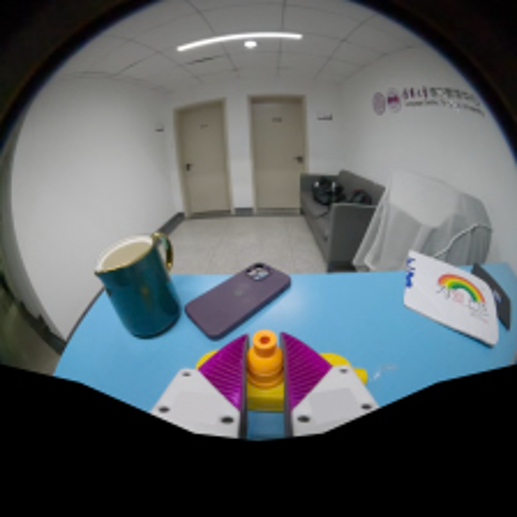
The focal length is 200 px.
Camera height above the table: 21.1 cm.
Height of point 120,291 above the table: 8.5 cm.
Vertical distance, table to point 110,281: 10.0 cm.
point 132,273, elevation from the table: 10.1 cm.
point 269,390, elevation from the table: 3.7 cm.
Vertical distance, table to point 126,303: 6.6 cm.
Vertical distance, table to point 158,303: 4.8 cm.
